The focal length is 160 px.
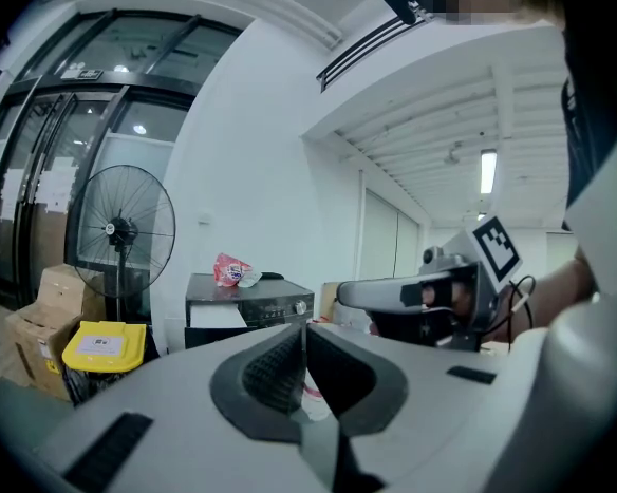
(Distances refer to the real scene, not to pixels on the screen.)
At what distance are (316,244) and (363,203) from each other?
1.098 m

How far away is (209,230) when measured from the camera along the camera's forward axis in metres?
1.144

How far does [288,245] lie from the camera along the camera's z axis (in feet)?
5.243

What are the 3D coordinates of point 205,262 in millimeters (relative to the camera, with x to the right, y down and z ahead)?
(-825, 131, 1134)

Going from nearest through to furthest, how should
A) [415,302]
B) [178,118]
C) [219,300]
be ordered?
1. [415,302]
2. [219,300]
3. [178,118]

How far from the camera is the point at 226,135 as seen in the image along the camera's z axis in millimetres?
1140

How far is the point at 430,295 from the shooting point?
121mm

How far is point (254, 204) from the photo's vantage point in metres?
1.358

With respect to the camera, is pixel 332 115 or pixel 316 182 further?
pixel 316 182

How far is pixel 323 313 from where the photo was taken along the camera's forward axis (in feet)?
6.164

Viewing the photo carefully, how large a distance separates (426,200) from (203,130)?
14.242ft

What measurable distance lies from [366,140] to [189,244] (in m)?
2.426

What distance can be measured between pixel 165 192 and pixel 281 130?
132.8cm

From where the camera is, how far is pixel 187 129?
93.3 centimetres

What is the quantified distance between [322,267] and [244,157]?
1.439m

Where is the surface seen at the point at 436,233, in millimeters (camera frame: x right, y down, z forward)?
(4057, -384, 4293)

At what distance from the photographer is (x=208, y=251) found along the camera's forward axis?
1146mm

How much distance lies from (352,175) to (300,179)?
0.973 metres

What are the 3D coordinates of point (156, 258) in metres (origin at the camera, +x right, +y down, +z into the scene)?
(-0.932, 0.076, 0.747)

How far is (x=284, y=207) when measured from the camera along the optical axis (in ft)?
5.076

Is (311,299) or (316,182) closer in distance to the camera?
(311,299)

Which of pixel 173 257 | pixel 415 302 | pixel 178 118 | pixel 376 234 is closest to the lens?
pixel 415 302

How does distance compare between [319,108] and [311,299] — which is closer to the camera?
[311,299]
